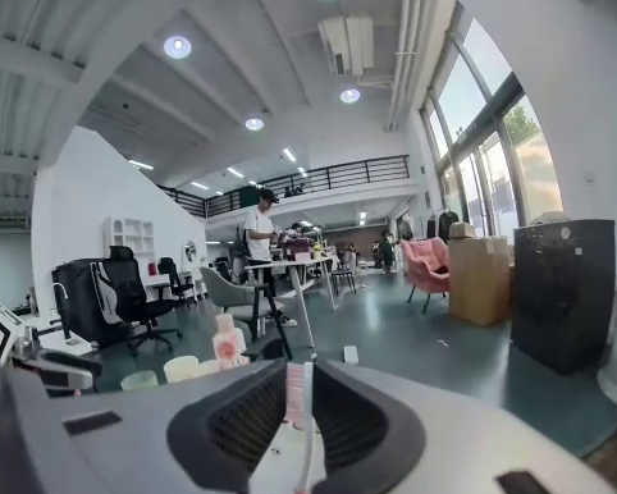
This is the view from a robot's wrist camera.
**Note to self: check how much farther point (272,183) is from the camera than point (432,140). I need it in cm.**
about 281 cm

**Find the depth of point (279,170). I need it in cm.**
about 717 cm

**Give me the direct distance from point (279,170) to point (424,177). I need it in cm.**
about 496 cm

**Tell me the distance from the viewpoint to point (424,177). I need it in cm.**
about 481 cm

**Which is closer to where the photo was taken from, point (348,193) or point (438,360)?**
point (438,360)

